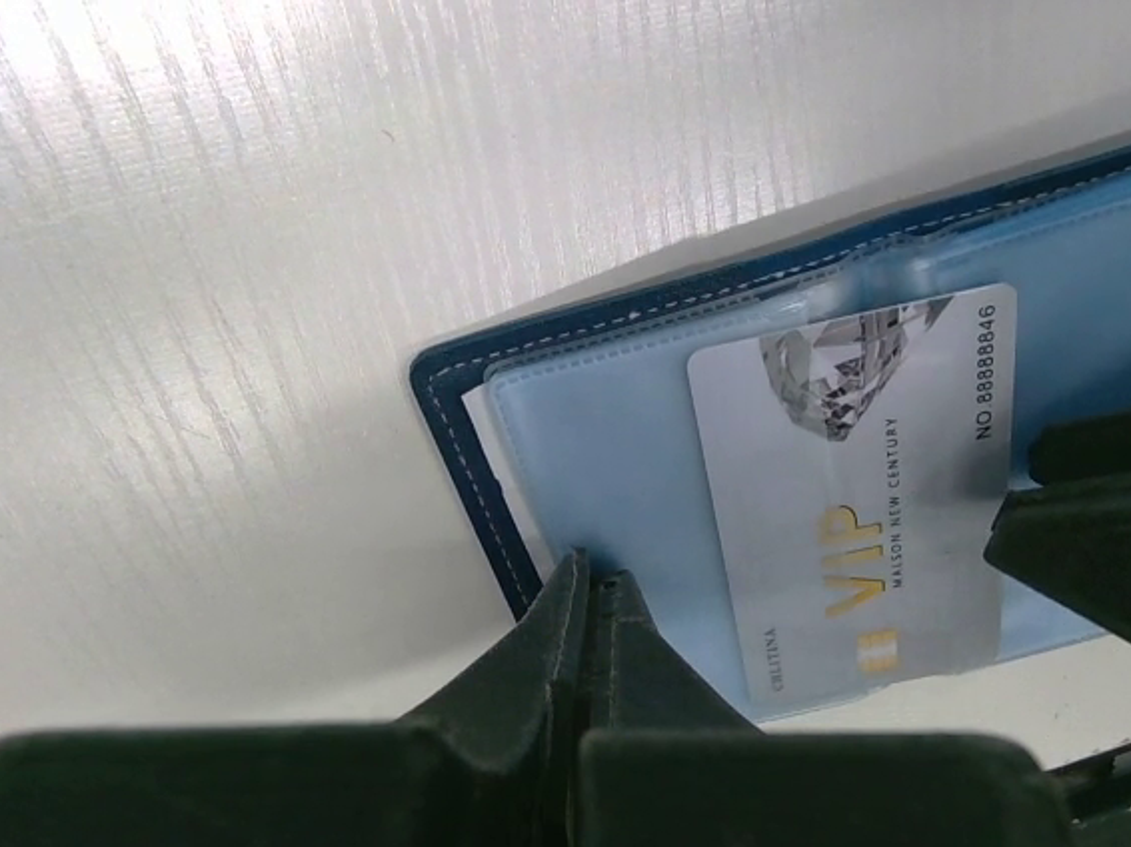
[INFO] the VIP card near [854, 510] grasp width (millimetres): 54
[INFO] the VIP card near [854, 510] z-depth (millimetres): 144
